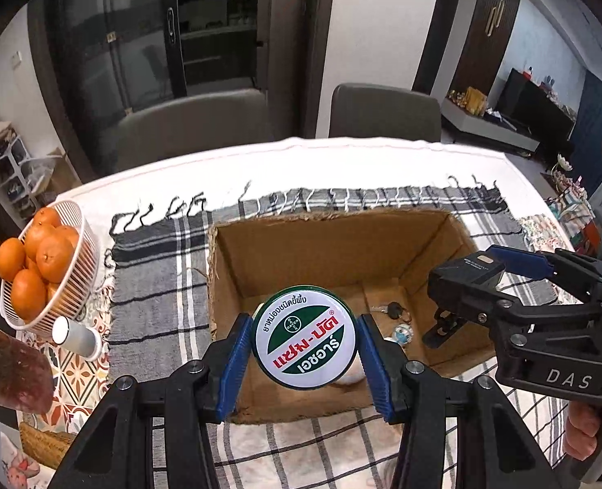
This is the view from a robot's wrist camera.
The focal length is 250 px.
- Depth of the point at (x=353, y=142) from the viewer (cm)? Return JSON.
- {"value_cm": 54.7}
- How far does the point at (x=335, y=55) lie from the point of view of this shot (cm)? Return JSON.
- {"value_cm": 101.9}
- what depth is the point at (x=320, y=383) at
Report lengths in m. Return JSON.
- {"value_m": 0.097}
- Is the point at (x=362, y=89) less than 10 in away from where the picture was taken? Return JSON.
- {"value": false}
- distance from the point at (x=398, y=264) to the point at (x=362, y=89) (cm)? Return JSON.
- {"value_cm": 49.1}
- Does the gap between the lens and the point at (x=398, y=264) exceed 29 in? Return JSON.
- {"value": false}
